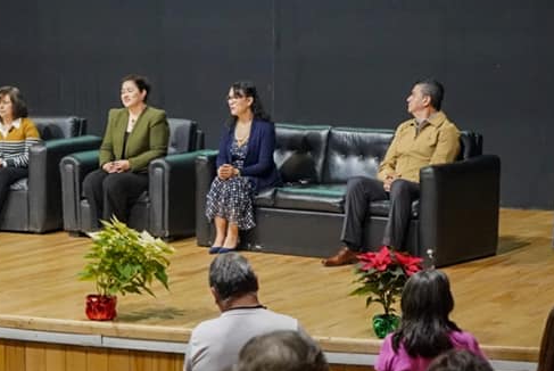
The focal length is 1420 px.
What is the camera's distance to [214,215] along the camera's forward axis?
8.21 meters

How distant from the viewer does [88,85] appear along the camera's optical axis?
11.1m

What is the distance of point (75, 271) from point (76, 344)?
4.79 ft

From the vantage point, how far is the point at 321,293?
6.91 metres

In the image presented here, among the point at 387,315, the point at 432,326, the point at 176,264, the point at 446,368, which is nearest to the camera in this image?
the point at 446,368

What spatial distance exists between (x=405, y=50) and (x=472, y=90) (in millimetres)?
560

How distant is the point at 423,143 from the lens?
7756 millimetres

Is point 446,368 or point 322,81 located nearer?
point 446,368

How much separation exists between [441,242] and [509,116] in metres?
2.44

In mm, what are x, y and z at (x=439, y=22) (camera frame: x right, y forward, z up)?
(1116, 9812, 1120)

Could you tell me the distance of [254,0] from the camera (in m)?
10.4

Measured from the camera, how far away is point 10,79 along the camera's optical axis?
11440mm

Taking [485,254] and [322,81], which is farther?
[322,81]

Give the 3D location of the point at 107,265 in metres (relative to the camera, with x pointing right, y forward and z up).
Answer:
(-0.73, 6.08, -0.34)

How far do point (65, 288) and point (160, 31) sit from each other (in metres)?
4.17

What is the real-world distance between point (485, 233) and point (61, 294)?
2.39m

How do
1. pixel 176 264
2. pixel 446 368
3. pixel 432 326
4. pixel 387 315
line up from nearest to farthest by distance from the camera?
pixel 446 368 → pixel 432 326 → pixel 387 315 → pixel 176 264

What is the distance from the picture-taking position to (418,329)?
4.37 meters

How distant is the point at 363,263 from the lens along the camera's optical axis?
5864mm

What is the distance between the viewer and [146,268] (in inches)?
240

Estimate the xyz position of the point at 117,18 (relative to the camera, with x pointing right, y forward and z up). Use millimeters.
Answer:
(-1226, 10968, 1283)

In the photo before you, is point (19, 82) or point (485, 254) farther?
point (19, 82)

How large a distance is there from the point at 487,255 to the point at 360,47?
8.87ft
